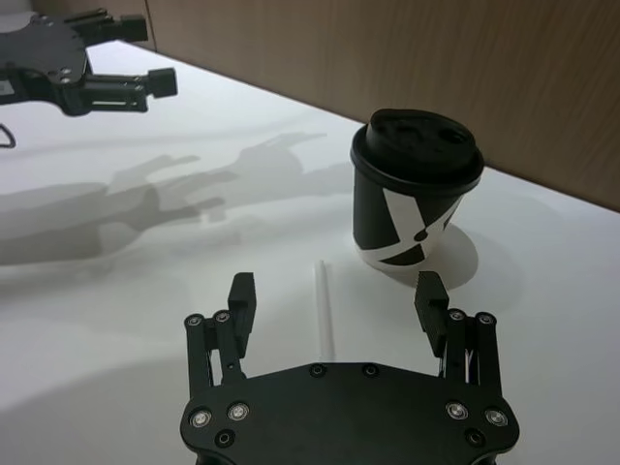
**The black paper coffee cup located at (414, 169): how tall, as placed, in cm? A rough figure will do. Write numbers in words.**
eleven centimetres

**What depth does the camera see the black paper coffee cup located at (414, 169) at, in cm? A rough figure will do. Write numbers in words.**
twenty-four centimetres

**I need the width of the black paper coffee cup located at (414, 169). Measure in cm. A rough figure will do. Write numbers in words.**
eight centimetres

